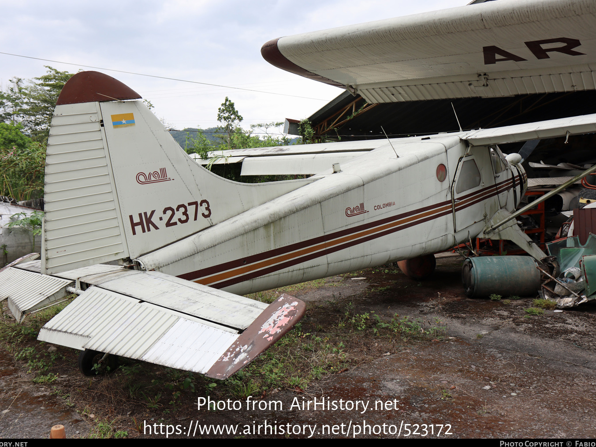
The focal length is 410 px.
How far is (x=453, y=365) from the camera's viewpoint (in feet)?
15.4

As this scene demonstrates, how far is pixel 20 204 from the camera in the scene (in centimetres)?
1006

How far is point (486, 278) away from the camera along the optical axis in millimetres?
7162

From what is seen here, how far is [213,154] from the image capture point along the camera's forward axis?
39.4ft

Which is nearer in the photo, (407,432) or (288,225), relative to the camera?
(407,432)

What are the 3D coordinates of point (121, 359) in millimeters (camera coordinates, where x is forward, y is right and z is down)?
(4656, -2003, 1535)

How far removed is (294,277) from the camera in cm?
523

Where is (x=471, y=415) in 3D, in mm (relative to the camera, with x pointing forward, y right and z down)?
(3601, 1514, 1680)

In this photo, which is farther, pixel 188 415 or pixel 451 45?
pixel 451 45

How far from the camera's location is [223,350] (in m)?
2.41

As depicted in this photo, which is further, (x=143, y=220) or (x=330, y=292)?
(x=330, y=292)

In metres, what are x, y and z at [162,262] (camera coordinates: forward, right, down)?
(4.29, -1.41, 0.41)

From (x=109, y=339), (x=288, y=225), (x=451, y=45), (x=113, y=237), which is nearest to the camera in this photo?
(x=109, y=339)

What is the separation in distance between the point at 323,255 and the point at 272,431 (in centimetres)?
247

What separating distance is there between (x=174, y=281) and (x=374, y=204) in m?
3.24

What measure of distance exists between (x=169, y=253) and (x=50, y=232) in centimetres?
112

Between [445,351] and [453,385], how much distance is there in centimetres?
96

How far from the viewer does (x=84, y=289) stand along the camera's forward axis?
4.00 m

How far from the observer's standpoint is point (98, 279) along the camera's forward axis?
394 cm

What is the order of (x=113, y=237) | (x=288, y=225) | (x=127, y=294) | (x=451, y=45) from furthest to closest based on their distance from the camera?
(x=451, y=45) → (x=288, y=225) → (x=113, y=237) → (x=127, y=294)

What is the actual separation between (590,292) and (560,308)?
48 cm

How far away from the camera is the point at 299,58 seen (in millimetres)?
8145

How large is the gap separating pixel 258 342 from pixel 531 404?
9.55 feet
